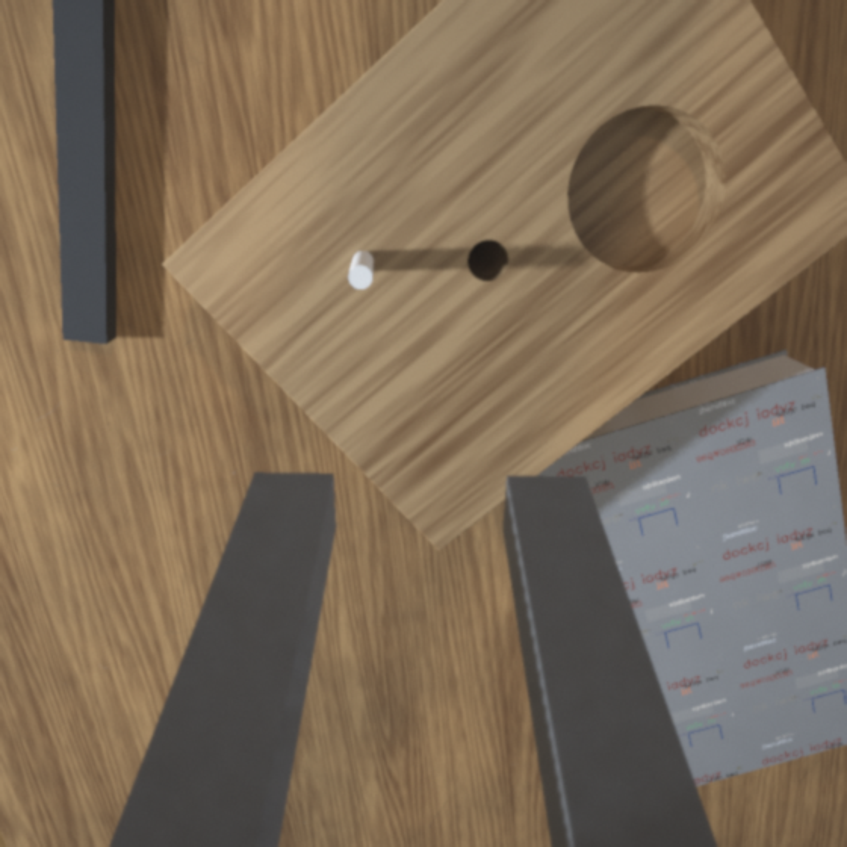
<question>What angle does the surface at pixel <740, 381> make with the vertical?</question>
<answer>1 degree</answer>
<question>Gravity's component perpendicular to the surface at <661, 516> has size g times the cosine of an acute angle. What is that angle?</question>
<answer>0 degrees</answer>
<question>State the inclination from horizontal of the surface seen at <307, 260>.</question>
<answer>0 degrees</answer>
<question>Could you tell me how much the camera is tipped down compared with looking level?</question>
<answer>70 degrees</answer>
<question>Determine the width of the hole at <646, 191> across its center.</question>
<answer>2 in</answer>
